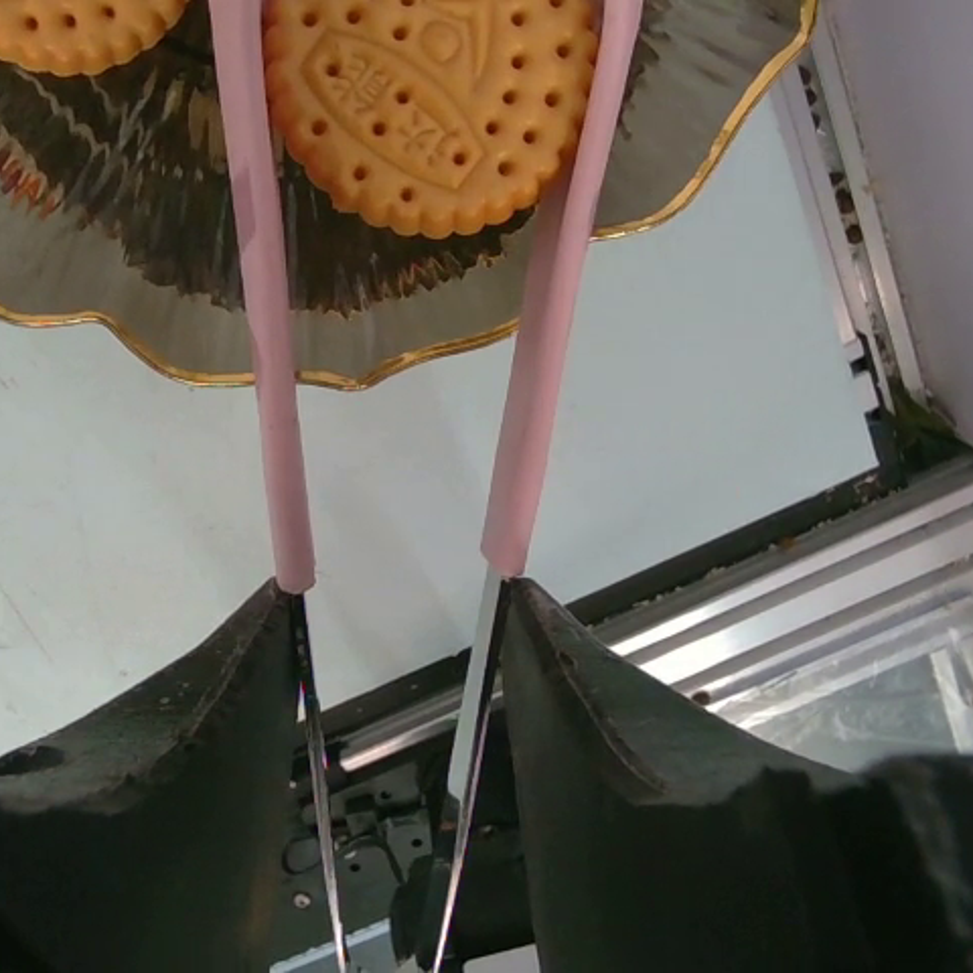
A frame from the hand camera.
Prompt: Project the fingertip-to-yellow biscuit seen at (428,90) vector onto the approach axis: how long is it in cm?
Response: 2.8

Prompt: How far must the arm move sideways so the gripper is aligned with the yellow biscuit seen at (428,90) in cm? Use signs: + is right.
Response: +0.4

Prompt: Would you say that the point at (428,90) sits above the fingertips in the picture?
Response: yes

